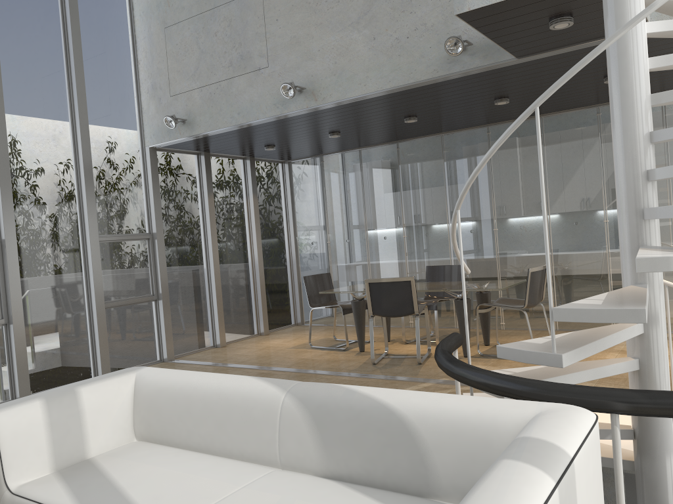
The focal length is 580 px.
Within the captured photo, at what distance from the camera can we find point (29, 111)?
20.0ft

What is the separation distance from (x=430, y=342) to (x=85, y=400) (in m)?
4.29

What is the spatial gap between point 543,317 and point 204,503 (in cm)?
601

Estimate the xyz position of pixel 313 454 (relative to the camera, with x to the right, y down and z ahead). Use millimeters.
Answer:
(-96, 859, 2470)

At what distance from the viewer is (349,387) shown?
100 inches

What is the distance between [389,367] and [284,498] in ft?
12.6

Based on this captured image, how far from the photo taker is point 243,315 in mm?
8599

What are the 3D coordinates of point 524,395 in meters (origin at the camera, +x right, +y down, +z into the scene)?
(0.80, 0.61, 2.48)

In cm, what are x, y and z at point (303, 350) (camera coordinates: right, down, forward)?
(-41, 124, 736)

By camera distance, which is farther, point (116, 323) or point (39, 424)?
point (116, 323)

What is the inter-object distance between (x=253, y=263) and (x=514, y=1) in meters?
6.05

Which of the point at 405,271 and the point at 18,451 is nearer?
the point at 18,451

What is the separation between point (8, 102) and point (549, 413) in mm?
6029

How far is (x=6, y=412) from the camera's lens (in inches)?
107

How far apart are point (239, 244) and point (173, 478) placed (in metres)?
6.22

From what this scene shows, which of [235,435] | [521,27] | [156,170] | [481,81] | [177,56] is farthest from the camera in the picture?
[156,170]

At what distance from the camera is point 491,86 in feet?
18.2

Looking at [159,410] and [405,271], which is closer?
[159,410]

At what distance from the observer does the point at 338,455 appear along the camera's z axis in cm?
240

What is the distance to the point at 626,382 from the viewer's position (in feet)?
15.7

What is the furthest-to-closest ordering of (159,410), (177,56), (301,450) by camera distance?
(177,56)
(159,410)
(301,450)

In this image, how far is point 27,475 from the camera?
267cm

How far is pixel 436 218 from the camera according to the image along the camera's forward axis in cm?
812
